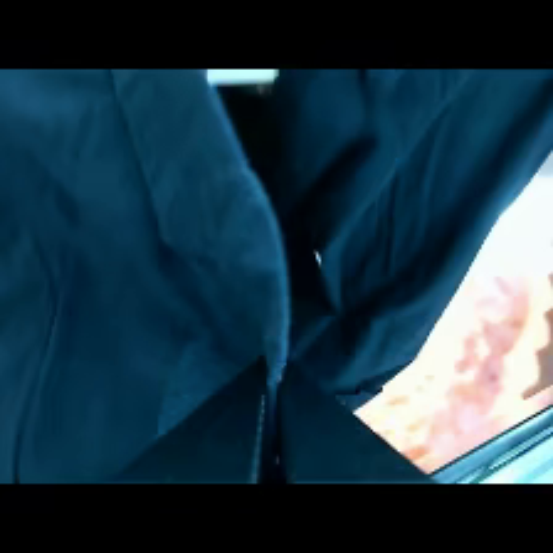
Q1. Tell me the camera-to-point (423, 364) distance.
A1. 58.8 centimetres.

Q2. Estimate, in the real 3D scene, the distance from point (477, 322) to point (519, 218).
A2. 16.6 centimetres.

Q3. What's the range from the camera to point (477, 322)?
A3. 63.1 centimetres.

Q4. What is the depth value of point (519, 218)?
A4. 71.3 centimetres.

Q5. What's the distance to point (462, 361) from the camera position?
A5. 60.3 centimetres.

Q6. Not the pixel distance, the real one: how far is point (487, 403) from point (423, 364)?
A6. 7.5 centimetres.

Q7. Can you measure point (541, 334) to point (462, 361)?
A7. 11.4 centimetres.

